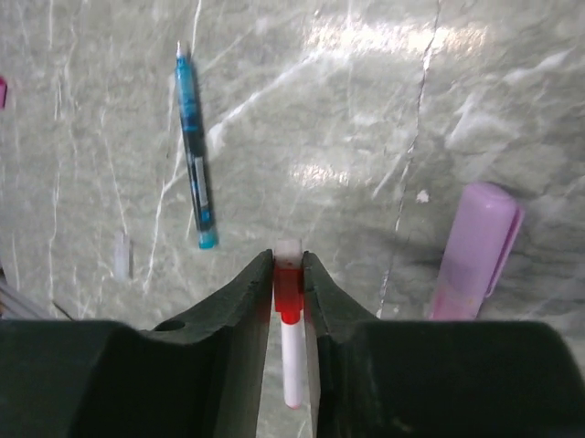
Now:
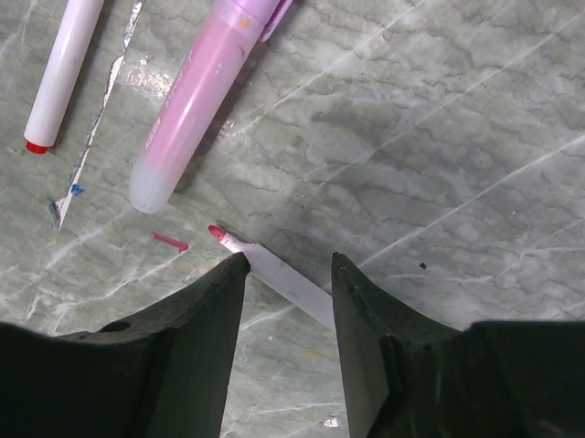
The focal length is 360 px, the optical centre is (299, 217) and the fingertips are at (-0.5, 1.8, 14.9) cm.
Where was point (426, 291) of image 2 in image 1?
out of view
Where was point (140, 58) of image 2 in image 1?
[393, 309]
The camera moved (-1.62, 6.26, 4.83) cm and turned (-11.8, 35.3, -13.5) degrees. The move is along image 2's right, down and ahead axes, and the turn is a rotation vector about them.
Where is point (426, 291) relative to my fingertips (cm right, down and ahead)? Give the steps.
Same point in image 1: out of view, so can't triangulate
Depth by eye ≈ 16.4 cm
Right of the camera = (x - centre x) * depth / focal length = (426 - 299) * 16.4 / 360 = 5.8 cm
Down from the camera = (y - centre y) * depth / focal length = (291 - 217) * 16.4 / 360 = 3.4 cm
From the fingertips = (right, down, depth) - fingertips = (5.8, 3.4, 16.4) - (-0.5, 1.8, 14.9) = (6.3, 1.6, 1.5) cm
Between the fingers? no
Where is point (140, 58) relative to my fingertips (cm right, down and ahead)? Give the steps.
Same point in image 1: (393, 309)
Lens distortion: small
Without the rotation = (393, 309) rotated by (11.8, -35.3, 13.5) degrees = (149, 226)
Parallax in y = 226 - 58 = 168 px
Pixels from centre = 226 - 217 = 9 px
Depth = (focal length * move down - pixels from centre * move ahead) / parallax = (360 * 6.26 - 9 * 4.83) / 168 = (2253.6 - 43.47) / 168 = 2210.13 / 168 = 13.2 cm
Right of the camera = (x - centre x) * depth / focal length = (140 - 299) * 13.2 / 360 = -5.8 cm
Down from the camera = (y - centre y) * depth / focal length = (58 - 217) * 13.2 / 360 = -5.8 cm
From the fingertips = (right, down, depth) - fingertips = (-5.8, -5.8, 13.2) - (-0.5, 1.8, 14.9) = (-5.3, -7.6, -1.7) cm
Between the fingers? no
